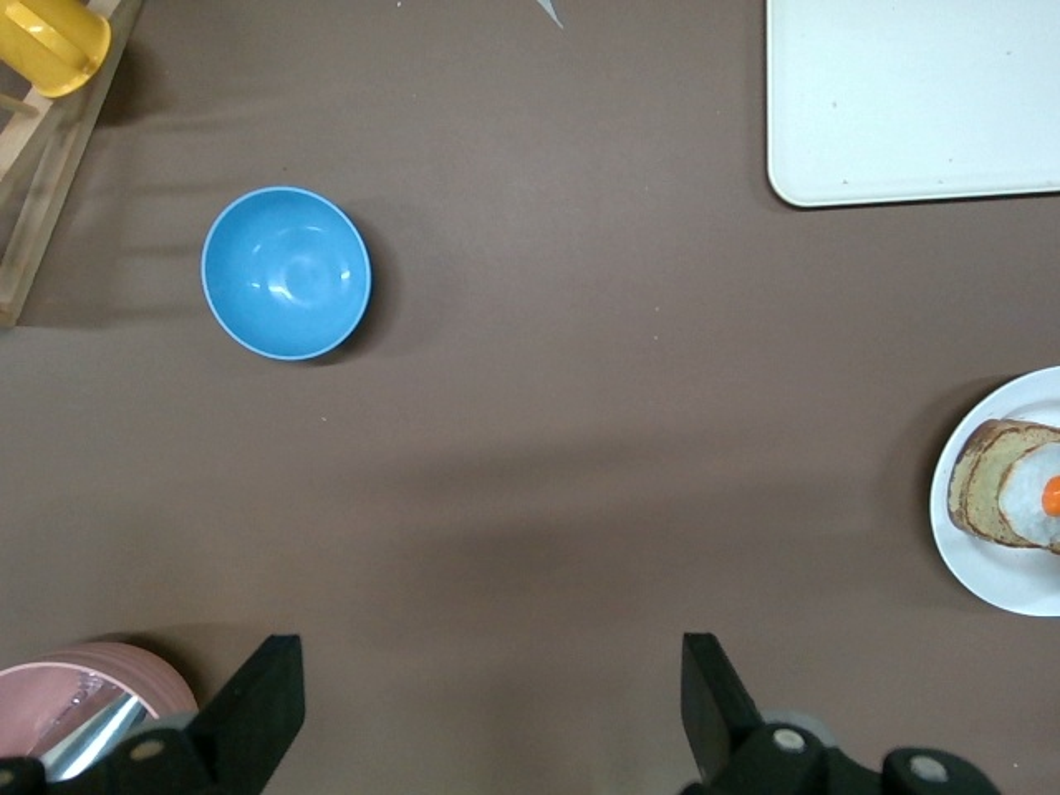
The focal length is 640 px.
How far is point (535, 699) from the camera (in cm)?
61.4
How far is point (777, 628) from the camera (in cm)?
59.8
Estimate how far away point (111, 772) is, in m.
0.10
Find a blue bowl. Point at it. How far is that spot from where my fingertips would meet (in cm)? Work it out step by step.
Where the fingertips would meet: at (495, 647), depth ≈ 16.4 cm
Blue bowl: at (287, 270), depth ≈ 54.5 cm
Ahead = object depth - fingertip depth = 54.5 - 16.4 = 38.1 cm
Right of the fingertips ≈ -20.1 cm
Down from the fingertips ≈ -17.6 cm
Total distance = √(ahead² + right² + down²) = √(38.1² + (-20.1)² + (-17.6)²) = 46.5 cm
